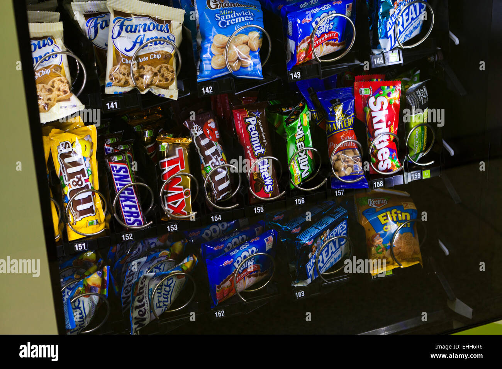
**Depth reading at the green candy pack seen at x=298, y=143?**
79.4 centimeters

**Depth reading at pixel x=110, y=155?**
72.9 centimeters

**Depth reading at the keebler elfin cookies bag seen at x=386, y=225?**
86.5 centimeters

**Depth reading at pixel x=361, y=162?**
79.6 centimeters

**Depth reading at pixel x=464, y=132?**
80.4 centimeters

**Depth reading at pixel x=466, y=280?**
84.8 centimeters

